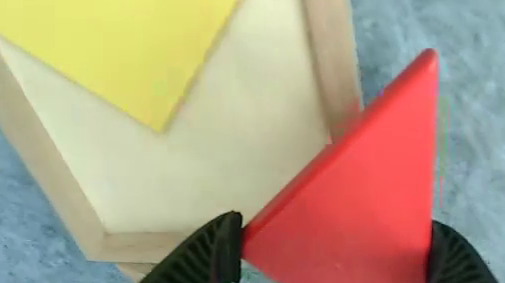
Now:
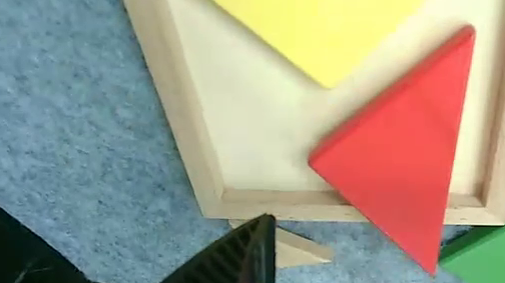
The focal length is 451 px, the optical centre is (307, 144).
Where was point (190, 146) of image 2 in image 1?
[57, 190]
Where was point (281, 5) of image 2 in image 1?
[90, 53]
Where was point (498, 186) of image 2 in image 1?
hidden
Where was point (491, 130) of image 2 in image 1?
hidden
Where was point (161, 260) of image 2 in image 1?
out of view
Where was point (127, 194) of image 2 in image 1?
[26, 237]
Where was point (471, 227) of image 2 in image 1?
hidden
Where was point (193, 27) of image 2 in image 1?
[33, 76]
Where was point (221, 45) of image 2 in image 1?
[62, 92]
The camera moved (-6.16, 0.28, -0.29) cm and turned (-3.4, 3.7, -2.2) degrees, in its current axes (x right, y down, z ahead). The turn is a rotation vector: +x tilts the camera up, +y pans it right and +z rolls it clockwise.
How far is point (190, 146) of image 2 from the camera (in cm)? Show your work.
In image 1: (57, 190)
Lens distortion: small
With the camera's turn undone = (57, 190) rotated by (3.4, -3.7, 2.2) degrees = (17, 154)
Parallax in x = 17 - 190 = -173 px
Pixels from centre = 17 - 307 = -290 px
Depth = (focal length * move right - pixels from centre * move ahead) / parallax = (451 * (-6.16) - (-290) * (-0.29)) / (-173) = (-2778.16 - 84.1) / (-173) = -2862.26 / (-173) = 16.5 cm
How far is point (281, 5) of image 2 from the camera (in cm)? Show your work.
In image 1: (90, 53)
Lens distortion: small
With the camera's turn undone = (90, 53) rotated by (3.4, -3.7, 2.2) degrees = (54, 12)
Parallax in x = 54 - 281 = -227 px
Pixels from centre = 54 - 307 = -253 px
Depth = (focal length * move right - pixels from centre * move ahead) / parallax = (451 * (-6.16) - (-253) * (-0.29)) / (-227) = (-2778.16 - 73.37) / (-227) = -2851.53 / (-227) = 12.6 cm
